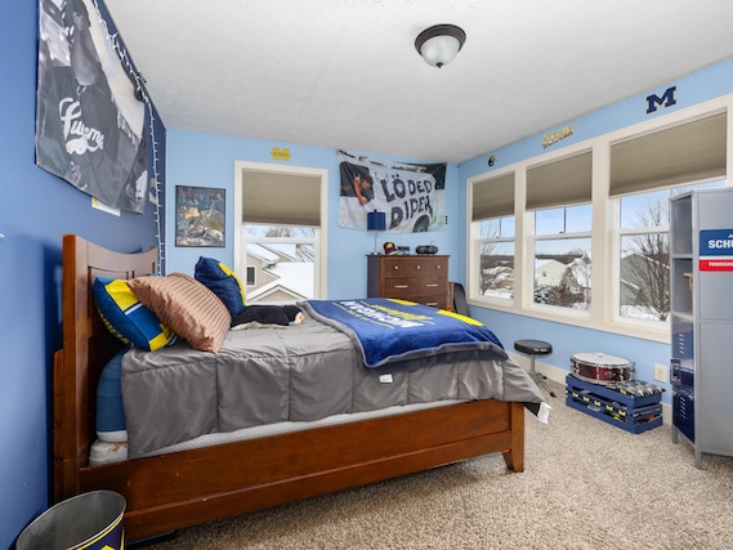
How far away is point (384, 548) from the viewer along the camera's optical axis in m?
1.49

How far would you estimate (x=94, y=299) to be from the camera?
1.45 m

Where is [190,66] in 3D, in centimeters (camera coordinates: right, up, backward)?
(-119, 141, -252)

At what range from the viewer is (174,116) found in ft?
11.0

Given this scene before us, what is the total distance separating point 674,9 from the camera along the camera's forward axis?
193cm

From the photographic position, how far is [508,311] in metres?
4.16

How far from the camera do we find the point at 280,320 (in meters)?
2.16

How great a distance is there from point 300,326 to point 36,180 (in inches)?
51.5

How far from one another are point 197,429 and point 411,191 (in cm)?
382

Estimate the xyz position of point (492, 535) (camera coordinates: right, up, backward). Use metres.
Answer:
(0.53, -1.08, -1.56)

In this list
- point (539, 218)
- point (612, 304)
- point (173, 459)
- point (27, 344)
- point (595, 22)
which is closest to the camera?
point (27, 344)

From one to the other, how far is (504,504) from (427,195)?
12.0 feet

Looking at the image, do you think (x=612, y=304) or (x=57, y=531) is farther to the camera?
(x=612, y=304)

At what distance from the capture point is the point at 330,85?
9.12 feet

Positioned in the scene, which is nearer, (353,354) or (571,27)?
(353,354)

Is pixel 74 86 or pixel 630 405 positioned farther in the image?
pixel 630 405

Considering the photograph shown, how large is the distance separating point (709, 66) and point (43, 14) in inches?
142

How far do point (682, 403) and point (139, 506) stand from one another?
9.66 ft

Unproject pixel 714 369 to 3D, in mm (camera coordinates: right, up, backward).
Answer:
(1953, -528, -2103)

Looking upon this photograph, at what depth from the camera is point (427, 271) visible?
4286mm

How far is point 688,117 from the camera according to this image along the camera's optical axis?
2.59m

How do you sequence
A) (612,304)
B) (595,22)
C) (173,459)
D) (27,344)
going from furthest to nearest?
(612,304), (595,22), (173,459), (27,344)

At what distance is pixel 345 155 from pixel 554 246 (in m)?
2.47
